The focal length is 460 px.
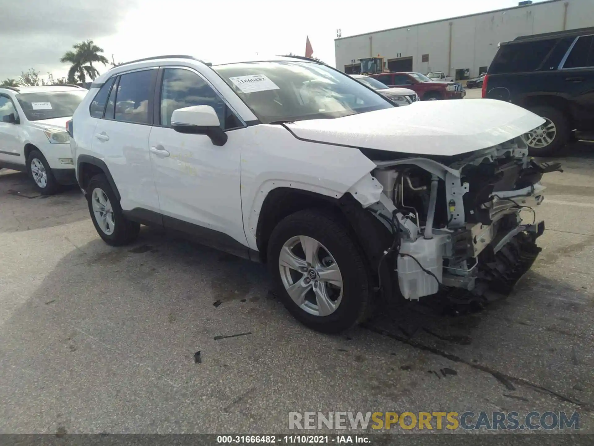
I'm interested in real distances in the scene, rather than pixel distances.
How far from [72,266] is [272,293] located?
2.35 meters

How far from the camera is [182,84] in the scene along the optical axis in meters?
3.82

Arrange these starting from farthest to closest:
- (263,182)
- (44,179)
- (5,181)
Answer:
(5,181) → (44,179) → (263,182)

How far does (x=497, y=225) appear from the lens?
3.17m

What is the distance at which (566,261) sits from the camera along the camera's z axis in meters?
3.88

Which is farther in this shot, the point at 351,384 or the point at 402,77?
the point at 402,77

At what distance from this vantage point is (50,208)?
24.3ft

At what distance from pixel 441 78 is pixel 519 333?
33.9 meters

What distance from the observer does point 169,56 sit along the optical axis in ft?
13.4

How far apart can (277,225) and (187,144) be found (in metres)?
1.09

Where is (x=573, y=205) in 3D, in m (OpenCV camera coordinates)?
(3.24, -0.21, 5.38)

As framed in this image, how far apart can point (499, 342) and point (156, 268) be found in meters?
3.16

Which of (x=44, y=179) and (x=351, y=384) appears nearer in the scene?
(x=351, y=384)

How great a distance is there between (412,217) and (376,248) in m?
0.28

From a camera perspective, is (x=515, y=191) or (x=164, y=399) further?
(x=515, y=191)

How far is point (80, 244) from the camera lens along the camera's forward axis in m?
5.49

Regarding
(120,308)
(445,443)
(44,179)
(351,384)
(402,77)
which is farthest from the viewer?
(402,77)

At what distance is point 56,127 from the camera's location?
8.10 meters

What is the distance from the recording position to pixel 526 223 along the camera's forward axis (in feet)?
13.1

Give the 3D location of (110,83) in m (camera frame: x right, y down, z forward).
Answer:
(-1.96, -1.46, 4.82)

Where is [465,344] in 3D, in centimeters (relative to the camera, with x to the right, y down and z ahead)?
(106, 76, 288)

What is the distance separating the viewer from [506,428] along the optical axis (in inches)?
86.7

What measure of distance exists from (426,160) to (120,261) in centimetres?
350
